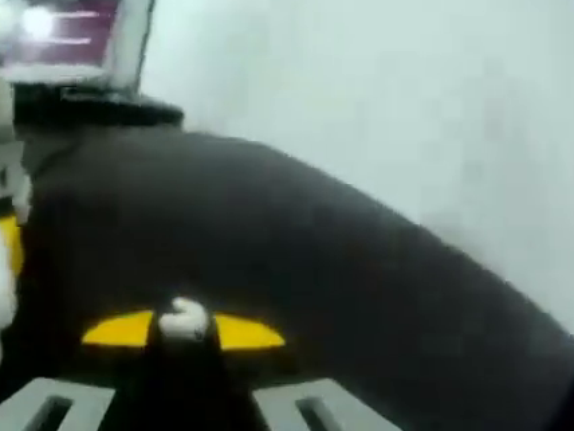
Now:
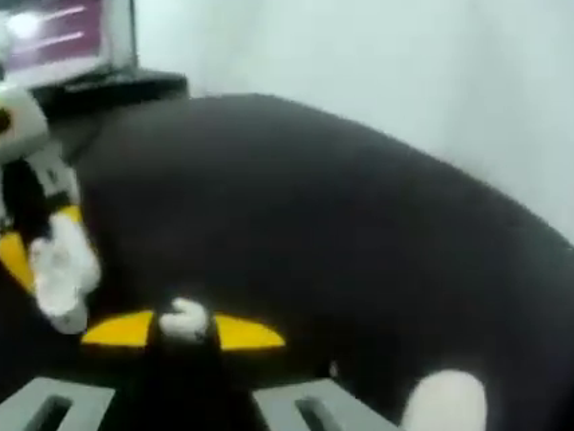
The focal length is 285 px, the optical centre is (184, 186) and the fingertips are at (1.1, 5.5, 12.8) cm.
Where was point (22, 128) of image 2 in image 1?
out of view
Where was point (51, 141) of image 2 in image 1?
[16, 140]
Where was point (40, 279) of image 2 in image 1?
out of view
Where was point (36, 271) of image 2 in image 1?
out of view
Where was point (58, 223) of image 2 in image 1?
out of view
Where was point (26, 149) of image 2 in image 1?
out of view
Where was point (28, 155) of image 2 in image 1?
out of view
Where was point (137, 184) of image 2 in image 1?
[103, 205]
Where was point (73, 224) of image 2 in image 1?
[2, 241]
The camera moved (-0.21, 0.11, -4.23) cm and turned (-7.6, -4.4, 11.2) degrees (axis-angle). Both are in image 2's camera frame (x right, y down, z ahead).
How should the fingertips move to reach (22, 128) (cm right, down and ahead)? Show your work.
In image 1: out of view, so can't triangulate
Depth ~ 20.4 cm
Right of the camera ~ -13.4 cm
Down from the camera ~ -4.8 cm
Offset = (right, down, depth) - fingertips = (-13.4, -4.8, 20.4) - (1.1, 5.5, 12.8) = (-14.5, -10.3, 7.6) cm
Between the fingers? no
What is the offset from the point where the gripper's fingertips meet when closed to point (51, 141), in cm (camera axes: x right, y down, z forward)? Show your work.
In image 1: (16, 140)
Lens distortion: too large to triangulate
Depth ~ 23.5 cm
Right of the camera ~ -12.0 cm
Down from the camera ~ -4.0 cm
Offset = (right, down, depth) - fingertips = (-12.0, -4.0, 23.5) - (1.1, 5.5, 12.8) = (-13.1, -9.5, 10.7) cm
Between the fingers? no
